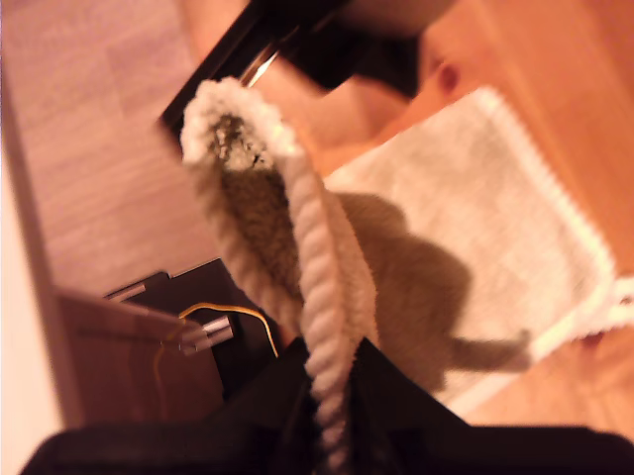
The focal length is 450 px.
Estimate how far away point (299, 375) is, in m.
0.096
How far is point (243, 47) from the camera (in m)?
0.161
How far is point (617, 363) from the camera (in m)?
0.225
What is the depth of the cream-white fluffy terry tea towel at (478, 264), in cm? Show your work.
Actual size ≈ 13.9 cm
Edge pixels: (403, 133), (534, 362)
Apparent size = √((534 − 403)² + (362 − 133)²) = 264 px
Depth = focal length × actual size / apparent size = 450 × 13.9 / 264 = 23.7 cm
